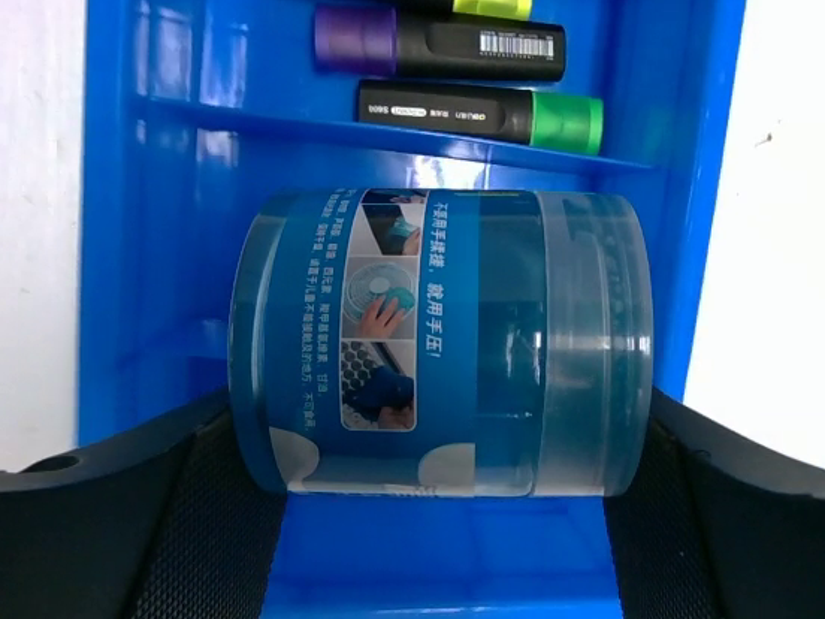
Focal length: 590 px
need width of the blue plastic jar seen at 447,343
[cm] about 6.5 centimeters
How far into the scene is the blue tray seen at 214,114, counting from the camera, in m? about 0.197 meters
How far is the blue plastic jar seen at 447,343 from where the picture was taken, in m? about 0.087 meters
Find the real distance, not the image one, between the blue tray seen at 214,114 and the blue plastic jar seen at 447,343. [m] about 0.154 meters
